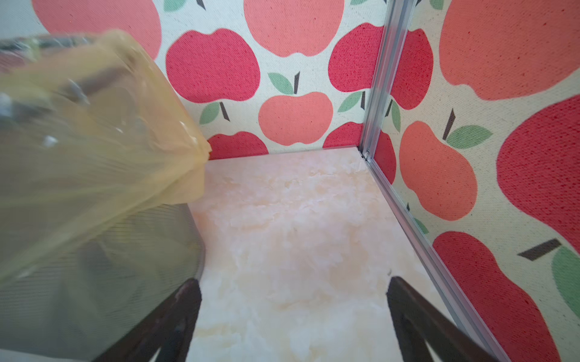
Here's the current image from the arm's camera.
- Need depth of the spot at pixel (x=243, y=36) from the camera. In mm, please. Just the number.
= 406
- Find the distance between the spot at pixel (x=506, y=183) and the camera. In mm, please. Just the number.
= 271
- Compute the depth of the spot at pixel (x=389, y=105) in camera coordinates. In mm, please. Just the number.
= 502
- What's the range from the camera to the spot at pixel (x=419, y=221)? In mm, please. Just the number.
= 430
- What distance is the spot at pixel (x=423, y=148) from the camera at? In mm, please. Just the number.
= 412
